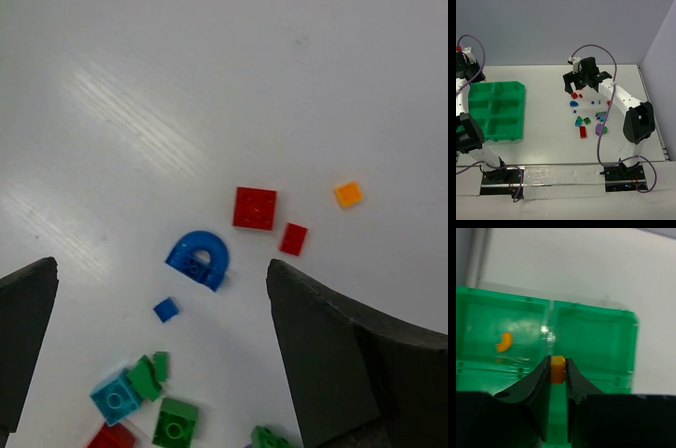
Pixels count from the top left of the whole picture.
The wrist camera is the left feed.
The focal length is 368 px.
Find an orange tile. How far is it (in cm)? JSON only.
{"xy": [348, 193], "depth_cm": 28.9}
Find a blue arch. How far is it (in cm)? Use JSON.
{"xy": [199, 258], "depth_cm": 30.4}
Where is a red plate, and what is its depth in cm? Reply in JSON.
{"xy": [255, 207], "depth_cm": 28.7}
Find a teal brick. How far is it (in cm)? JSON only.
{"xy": [115, 396], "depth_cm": 30.6}
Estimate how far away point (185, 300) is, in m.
0.314
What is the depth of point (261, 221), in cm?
28.6
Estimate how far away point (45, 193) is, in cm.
32.8
